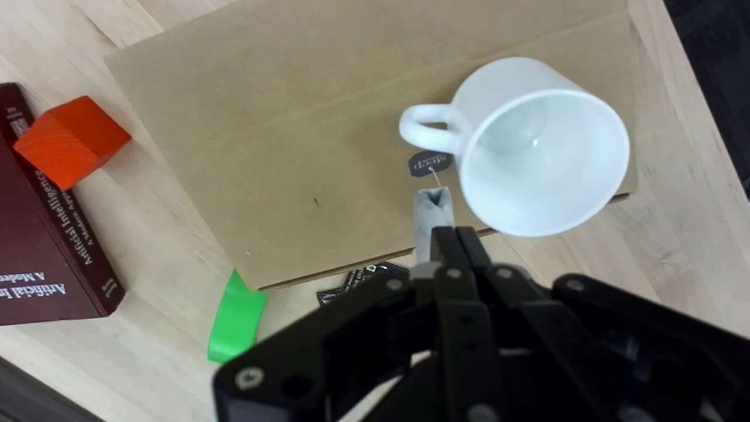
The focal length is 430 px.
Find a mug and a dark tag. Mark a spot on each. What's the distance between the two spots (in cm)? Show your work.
Mug: pixel (545, 158), depth: about 25.6 cm
Dark tag: pixel (429, 163), depth: about 30.3 cm
Gap in the image plane: about 6.4 cm
Depth gap = 30.3 - 25.6 = 4.7 cm
Straight-line distance = sqrt(gap in the image plane^2 + depth gap^2) = sqrt(6.4^2 + 4.7^2) = 7.9 cm
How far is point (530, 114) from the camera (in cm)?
26.0
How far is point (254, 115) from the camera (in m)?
0.293
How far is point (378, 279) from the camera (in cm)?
12.0
